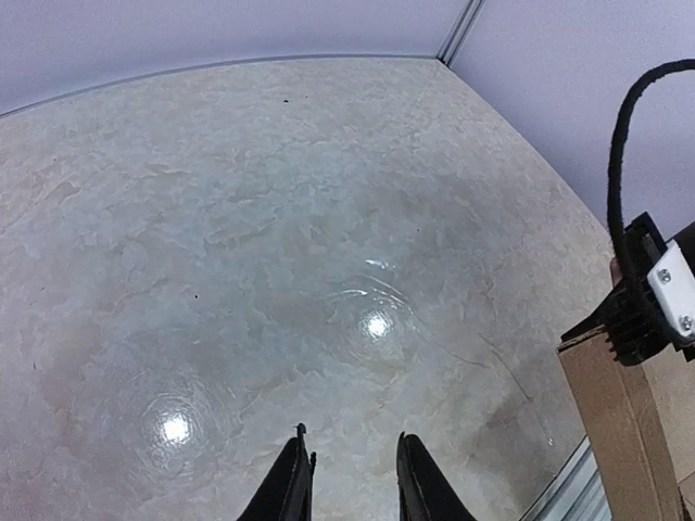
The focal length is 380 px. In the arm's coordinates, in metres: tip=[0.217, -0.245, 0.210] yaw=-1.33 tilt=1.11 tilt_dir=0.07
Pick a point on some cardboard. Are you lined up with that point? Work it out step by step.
Cardboard: pixel (614, 396)
Where the gripper would land if it went straight down: (267, 480)
Gap right in the picture: about 0.184 m
Gap up in the picture: about 0.026 m
Picture right, in the arm's axes = (cos(yaw), sin(yaw)) = (cos(-1.33), sin(-1.33)) = (0.238, -0.971)
Picture up, in the arm's axes = (-sin(yaw), cos(yaw)) = (0.971, 0.238)
Move = gap right * picture right + gap up * picture up = 0.184 * (0.238, -0.971) + 0.026 * (0.971, 0.238) = (0.069, -0.172) m
New position = tip + move = (0.217, -0.245) + (0.069, -0.172) = (0.286, -0.417) m
Length of the move = sqrt(0.069^2 + (-0.172)^2) = 0.185 m
Lined up (within 0.02 m)? 0.185 >= 0.02, so no
